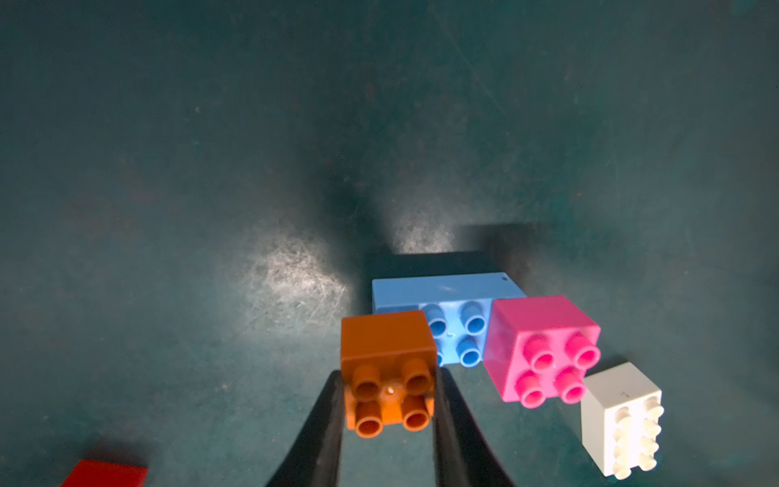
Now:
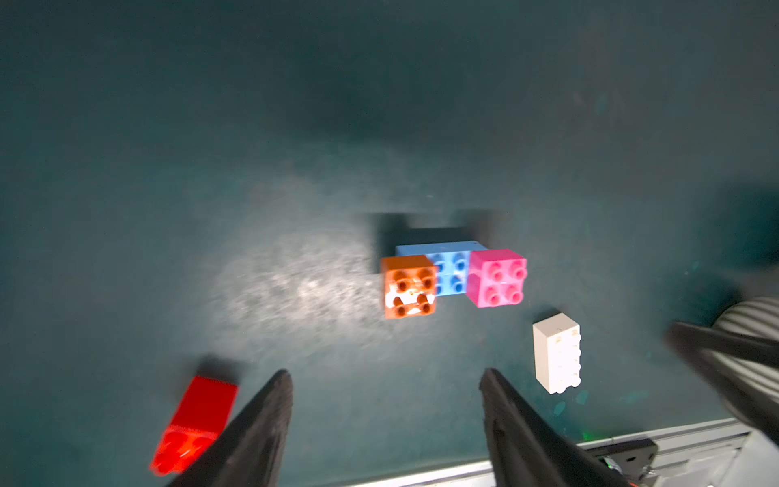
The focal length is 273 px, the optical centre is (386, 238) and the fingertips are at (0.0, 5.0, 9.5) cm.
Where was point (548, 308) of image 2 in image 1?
[609, 355]
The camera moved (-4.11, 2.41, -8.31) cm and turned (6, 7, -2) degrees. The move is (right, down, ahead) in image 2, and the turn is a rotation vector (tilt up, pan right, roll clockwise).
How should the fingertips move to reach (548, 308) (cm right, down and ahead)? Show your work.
Same point in image 1: (609, 355)
Lens distortion: small
With the camera's turn undone = (609, 355) rotated by (-6, -7, 2) degrees = (563, 386)
Parallax in y = 386 − 308 = 78 px
Pixels from centre = 386 − 238 = 148 px
Depth = (focal length × move down − pixels from centre × move ahead) ÷ parallax = (273 × 2.41 − 148 × (-8.31)) ÷ 78 = (657.93 − (-1229.88)) ÷ 78 = 1887.81 ÷ 78 = 24.2 cm
Right of the camera ≈ 14.3 cm
Down from the camera ≈ 5.8 cm
From the fingertips = (right, down, depth) − fingertips = (14.3, 5.8, 24.2) − (0.0, 5.0, 9.5) = (14.3, 0.8, 14.7) cm
Between the fingers? no
